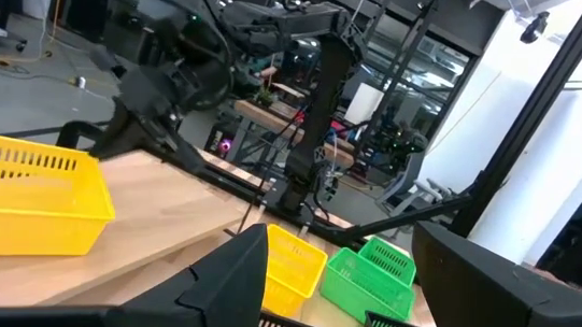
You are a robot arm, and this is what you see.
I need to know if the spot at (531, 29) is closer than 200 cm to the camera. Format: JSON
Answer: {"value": false}
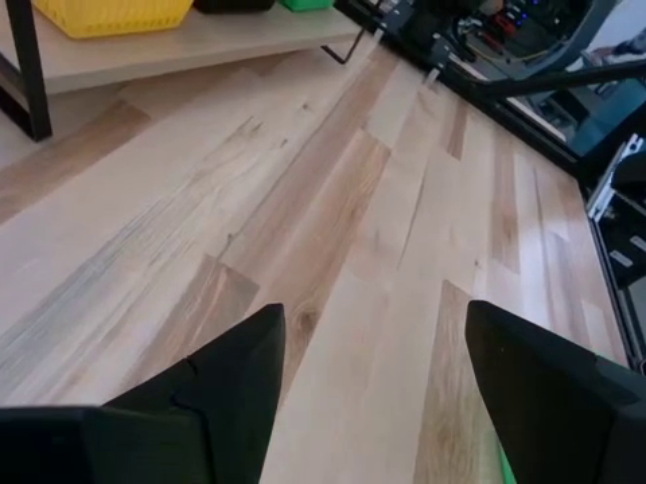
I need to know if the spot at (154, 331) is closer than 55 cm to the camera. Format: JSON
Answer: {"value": true}
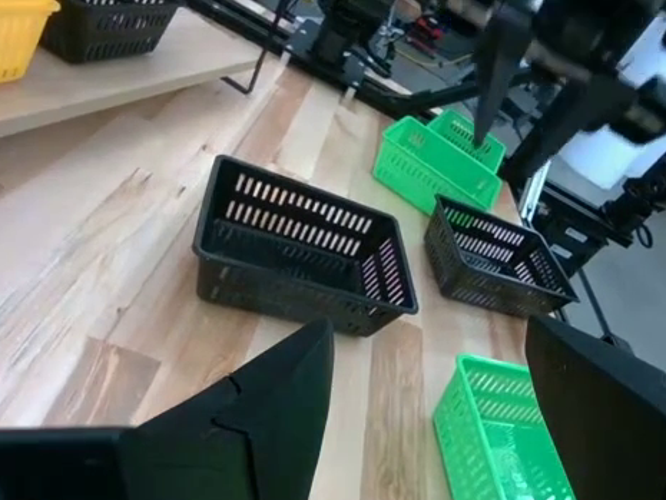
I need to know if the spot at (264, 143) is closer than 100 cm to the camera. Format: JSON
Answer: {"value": true}
